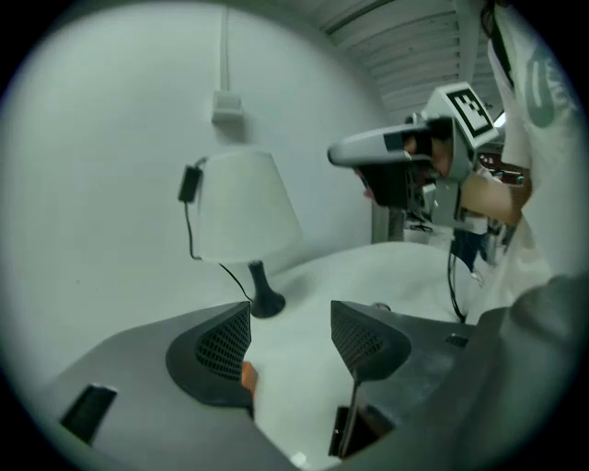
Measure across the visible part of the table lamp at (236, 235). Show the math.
Real span: about 19.3 cm
Edges: (198, 240), (300, 228)
Span in pixels = sqrt((300 - 198)^2 + (240 - 228)^2) = 103 px
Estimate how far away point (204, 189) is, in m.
0.200
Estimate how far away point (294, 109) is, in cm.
47.7
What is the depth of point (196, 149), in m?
0.299
